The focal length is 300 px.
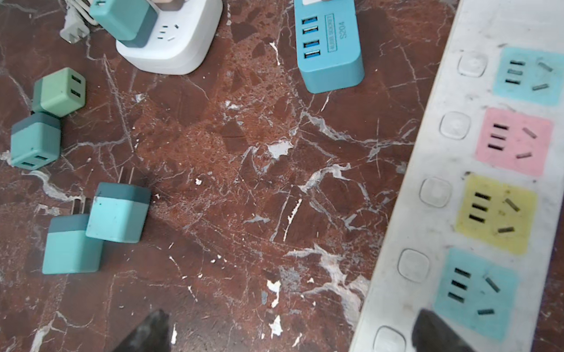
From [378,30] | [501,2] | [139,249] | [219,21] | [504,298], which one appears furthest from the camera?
[219,21]

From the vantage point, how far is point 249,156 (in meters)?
0.261

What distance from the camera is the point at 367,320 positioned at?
0.178 m

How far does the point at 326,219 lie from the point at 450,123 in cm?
10.4

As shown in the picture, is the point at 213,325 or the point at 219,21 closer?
the point at 213,325

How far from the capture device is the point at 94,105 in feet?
1.116

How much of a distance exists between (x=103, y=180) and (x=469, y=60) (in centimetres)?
33.2

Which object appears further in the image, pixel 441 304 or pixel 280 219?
pixel 280 219

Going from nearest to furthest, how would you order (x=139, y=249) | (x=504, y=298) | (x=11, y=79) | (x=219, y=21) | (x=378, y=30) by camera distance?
(x=504, y=298)
(x=378, y=30)
(x=139, y=249)
(x=219, y=21)
(x=11, y=79)

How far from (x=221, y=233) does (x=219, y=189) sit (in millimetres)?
35

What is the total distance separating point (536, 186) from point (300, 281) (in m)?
0.155

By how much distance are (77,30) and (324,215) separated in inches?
14.77

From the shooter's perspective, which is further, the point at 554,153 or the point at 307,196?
the point at 307,196

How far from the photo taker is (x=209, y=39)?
30.0cm

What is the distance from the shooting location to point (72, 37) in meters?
0.376

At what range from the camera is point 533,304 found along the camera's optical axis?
0.154 m

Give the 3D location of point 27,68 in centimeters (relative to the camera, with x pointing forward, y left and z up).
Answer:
(40.2, 34.0, 13.6)

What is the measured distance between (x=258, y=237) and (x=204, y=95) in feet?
0.468

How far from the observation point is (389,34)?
0.247 m

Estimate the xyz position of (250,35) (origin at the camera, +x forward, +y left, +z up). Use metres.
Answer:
(0.295, 0.032, 0.132)

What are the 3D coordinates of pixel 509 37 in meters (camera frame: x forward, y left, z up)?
(0.188, -0.148, 0.085)

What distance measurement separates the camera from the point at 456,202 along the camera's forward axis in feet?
0.578

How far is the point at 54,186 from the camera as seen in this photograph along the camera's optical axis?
0.327 metres
